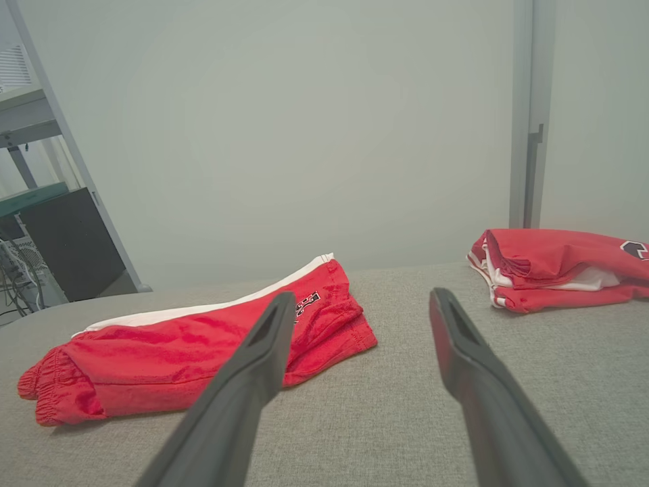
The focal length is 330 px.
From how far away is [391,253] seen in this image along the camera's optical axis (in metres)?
0.78

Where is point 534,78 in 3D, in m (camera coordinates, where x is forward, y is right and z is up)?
(0.599, 0.388, 0.308)

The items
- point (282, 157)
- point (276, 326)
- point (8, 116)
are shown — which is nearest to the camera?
point (276, 326)

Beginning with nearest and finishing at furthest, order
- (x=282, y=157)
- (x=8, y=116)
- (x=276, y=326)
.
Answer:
(x=276, y=326) < (x=282, y=157) < (x=8, y=116)

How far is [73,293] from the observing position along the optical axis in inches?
53.86

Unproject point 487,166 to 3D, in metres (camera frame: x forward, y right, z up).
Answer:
(0.667, 0.334, 0.158)

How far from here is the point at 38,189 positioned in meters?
1.34

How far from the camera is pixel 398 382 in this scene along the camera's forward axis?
0.25 m

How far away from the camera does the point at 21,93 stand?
813 mm

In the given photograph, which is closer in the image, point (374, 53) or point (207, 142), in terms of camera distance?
point (374, 53)

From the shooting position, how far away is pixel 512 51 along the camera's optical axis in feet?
1.94

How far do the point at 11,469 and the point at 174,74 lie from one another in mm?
690

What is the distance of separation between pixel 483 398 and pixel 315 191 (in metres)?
0.71

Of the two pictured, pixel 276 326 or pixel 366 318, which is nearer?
pixel 276 326

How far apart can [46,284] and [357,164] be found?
4.169 ft

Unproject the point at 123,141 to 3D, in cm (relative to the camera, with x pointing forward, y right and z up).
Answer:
(79.8, -44.5, 22.6)

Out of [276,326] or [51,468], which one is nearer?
[276,326]

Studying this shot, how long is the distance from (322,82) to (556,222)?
0.57 meters

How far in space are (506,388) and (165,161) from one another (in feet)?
2.82

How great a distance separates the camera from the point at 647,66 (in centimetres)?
54.4

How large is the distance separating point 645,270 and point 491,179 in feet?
1.37

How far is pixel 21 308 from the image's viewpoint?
1.25 meters

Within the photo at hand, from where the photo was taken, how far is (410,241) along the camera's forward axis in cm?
75.9
